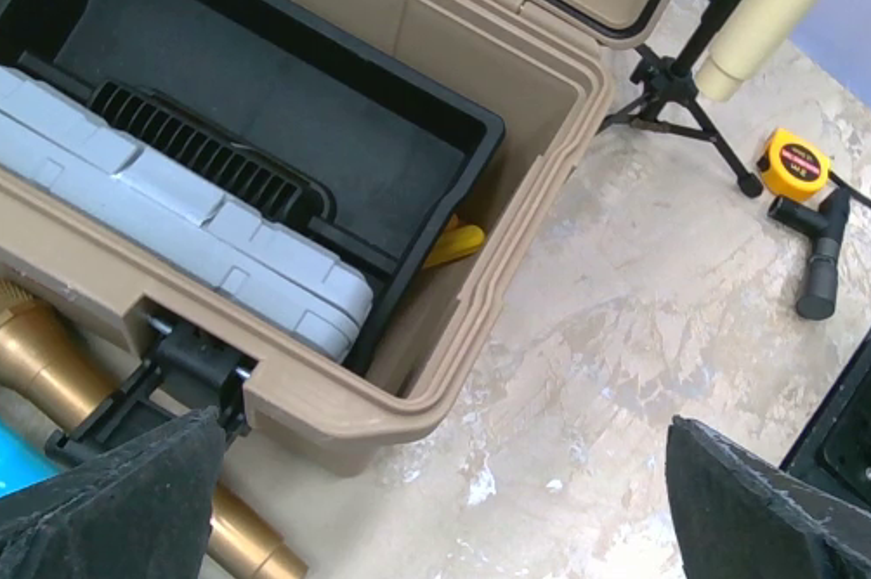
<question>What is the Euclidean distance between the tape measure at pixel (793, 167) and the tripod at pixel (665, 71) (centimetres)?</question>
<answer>14.9 centimetres</answer>
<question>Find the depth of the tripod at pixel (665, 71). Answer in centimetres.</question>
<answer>57.1 centimetres</answer>
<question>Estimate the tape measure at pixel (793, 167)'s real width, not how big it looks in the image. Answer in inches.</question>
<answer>2.3 inches</answer>
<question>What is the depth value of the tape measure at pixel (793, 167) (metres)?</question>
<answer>0.628 metres</answer>
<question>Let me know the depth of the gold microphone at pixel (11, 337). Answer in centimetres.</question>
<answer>38.0 centimetres</answer>
